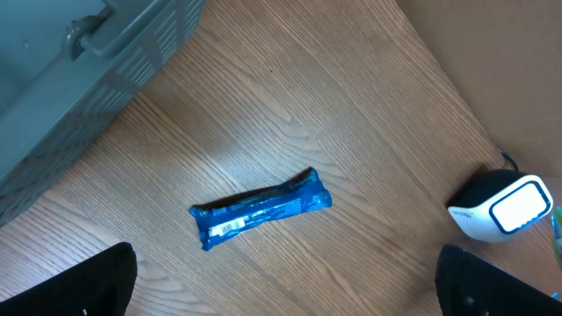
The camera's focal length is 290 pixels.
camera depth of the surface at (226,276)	418 millimeters
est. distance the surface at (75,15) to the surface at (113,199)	228 millimeters
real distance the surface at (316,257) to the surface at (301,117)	224 millimeters
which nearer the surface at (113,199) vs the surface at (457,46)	the surface at (113,199)
